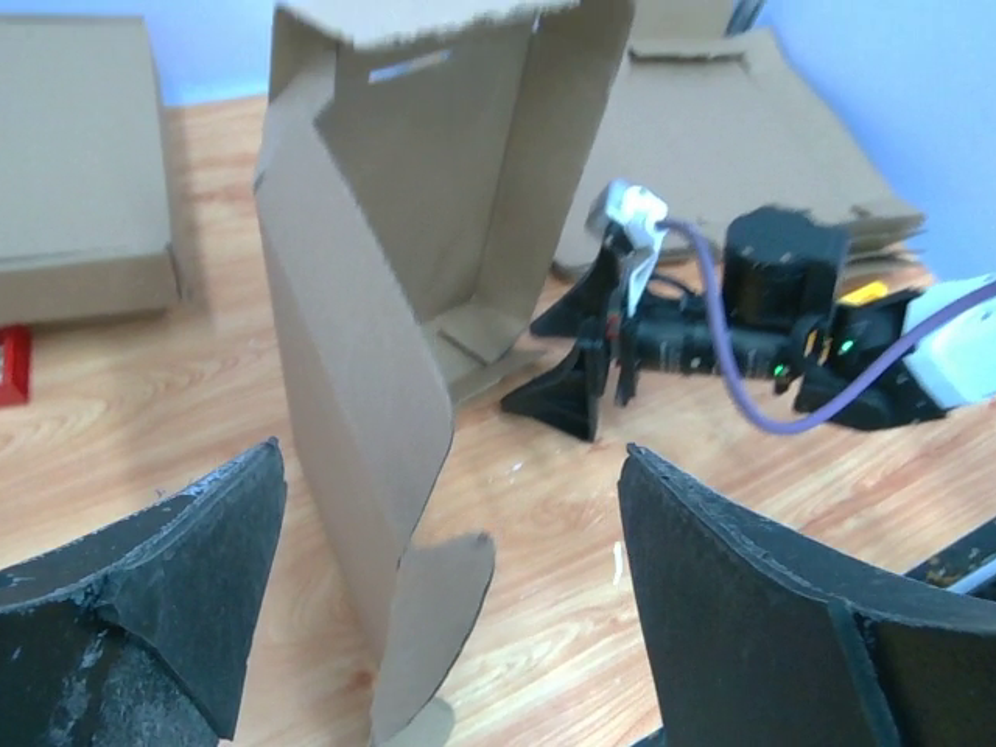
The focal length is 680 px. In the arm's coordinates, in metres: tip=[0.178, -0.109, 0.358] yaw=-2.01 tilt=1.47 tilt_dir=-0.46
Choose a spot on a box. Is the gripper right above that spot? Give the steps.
Box: pixel (13, 226)
Spot straight below the gripper: (368, 695)
Error right in the image ≈ -0.255 m
Error up in the image ≈ 0.251 m
Image right, in the arm's axes = (cos(yaw), sin(yaw)) = (cos(-2.01), sin(-2.01)) = (-0.425, -0.905)
Image up, in the arm's axes = (-sin(yaw), cos(yaw)) = (0.905, -0.425)
Move = error right · image right + error up · image up = -0.255 · (-0.425, -0.905) + 0.251 · (0.905, -0.425) = (0.336, 0.124) m
Goal = tip + move = (0.178, -0.109) + (0.336, 0.124) = (0.514, 0.015) m
Length of the move = √(0.336² + 0.124²) = 0.358 m
Lined up (within 0.02 m)? 0.358 ≥ 0.02, so no
